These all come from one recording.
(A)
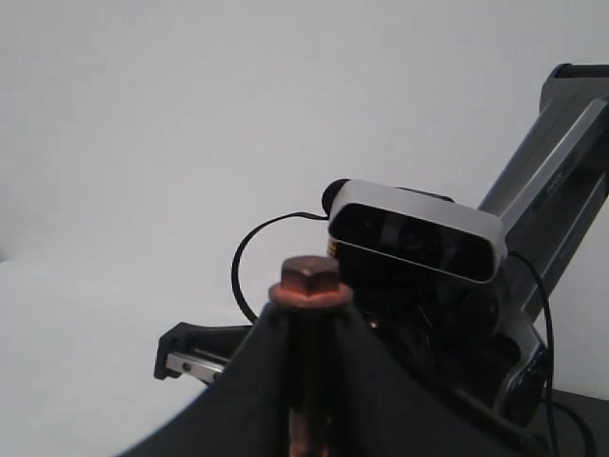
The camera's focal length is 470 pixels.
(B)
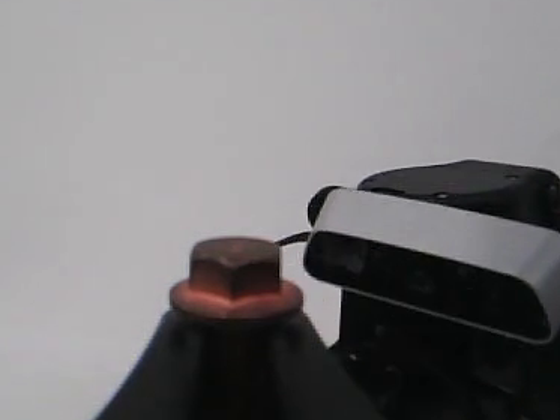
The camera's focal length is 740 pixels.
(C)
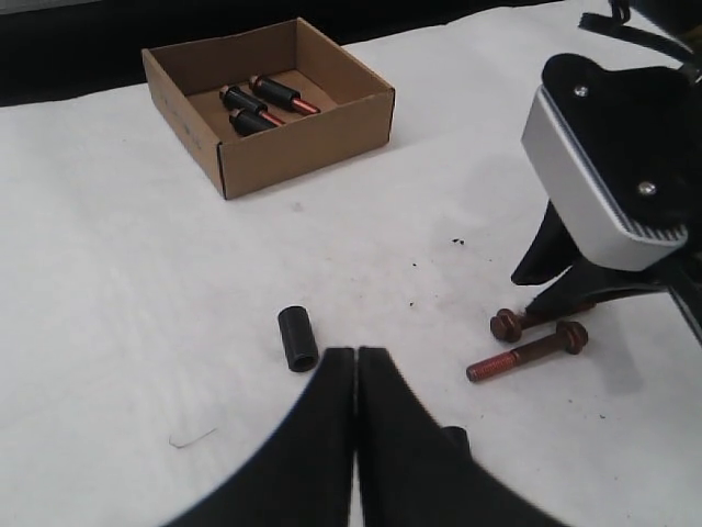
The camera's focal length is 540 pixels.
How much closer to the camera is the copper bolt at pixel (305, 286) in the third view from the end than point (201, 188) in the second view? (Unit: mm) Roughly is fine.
660 millimetres
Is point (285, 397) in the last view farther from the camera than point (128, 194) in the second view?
No
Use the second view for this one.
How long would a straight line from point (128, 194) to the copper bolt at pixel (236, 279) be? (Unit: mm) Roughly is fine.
Approximately 697 millimetres
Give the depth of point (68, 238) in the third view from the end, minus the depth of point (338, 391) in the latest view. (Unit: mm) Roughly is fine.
685 millimetres
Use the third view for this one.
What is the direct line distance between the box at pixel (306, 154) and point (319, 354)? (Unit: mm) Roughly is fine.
Approximately 158 millimetres
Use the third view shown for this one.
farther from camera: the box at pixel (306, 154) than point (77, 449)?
Yes
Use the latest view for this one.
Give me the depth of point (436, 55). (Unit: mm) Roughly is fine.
Approximately 561 millimetres
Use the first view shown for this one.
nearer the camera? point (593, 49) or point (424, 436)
Point (424, 436)
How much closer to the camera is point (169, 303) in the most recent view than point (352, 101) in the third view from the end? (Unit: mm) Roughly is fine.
384 millimetres
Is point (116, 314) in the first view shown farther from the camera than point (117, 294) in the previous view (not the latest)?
No
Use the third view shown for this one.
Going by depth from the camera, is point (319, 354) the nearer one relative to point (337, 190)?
Yes
